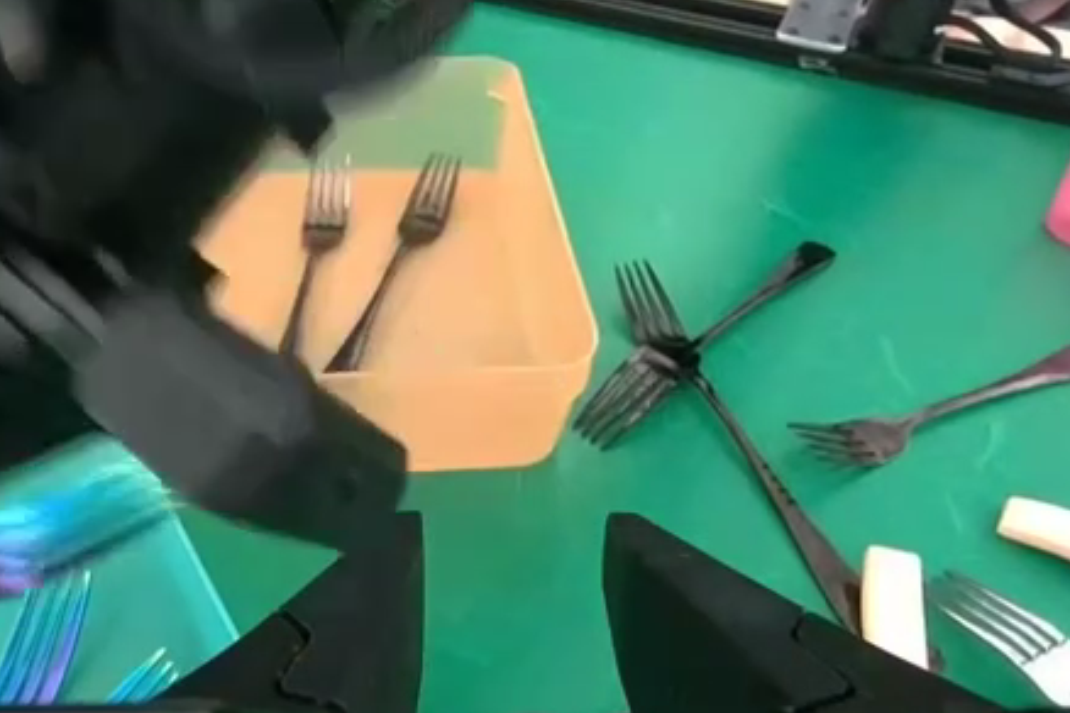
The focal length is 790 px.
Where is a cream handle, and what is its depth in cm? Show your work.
Position in the image: (892, 570)
Endpoints: (861, 608), (922, 608)
Size in the image = 922 − 861 = 61 px
Real size ≈ 2.0 cm
Depth = focal length × real size ÷ size in the image = 790 × 2.0 ÷ 61 = 25.9 cm
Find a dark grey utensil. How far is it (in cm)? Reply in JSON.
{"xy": [866, 440], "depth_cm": 34.6}
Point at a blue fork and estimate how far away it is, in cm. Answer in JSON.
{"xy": [47, 633], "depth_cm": 27.2}
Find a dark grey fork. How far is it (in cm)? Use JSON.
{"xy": [426, 216], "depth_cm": 44.0}
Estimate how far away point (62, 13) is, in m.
0.121
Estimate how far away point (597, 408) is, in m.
0.357
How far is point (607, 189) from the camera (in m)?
0.482
